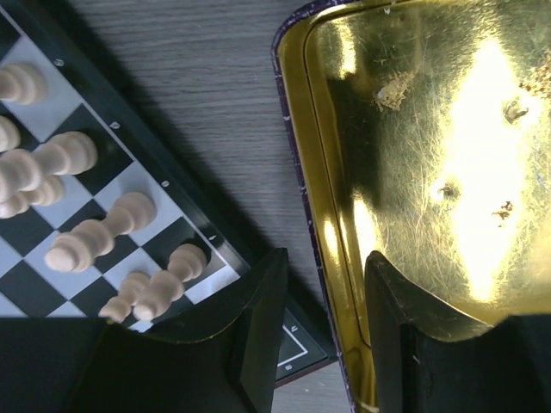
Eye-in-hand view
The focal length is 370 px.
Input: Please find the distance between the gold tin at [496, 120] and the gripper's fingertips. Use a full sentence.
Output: From the fingertips, the distance to the gold tin comes to 3.5 inches.
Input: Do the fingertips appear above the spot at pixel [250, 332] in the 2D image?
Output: Yes.
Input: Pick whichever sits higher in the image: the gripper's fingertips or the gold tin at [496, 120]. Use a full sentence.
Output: In the image, the gold tin at [496, 120] appears higher than the gripper's fingertips.
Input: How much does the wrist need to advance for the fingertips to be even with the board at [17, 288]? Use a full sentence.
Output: Along the tool axis, the board sits beyond the tool tip by 0.7 inches.
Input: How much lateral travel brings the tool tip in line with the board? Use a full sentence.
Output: Compared with the fingertips, the board sits off to the side by 6.7 inches to the left.
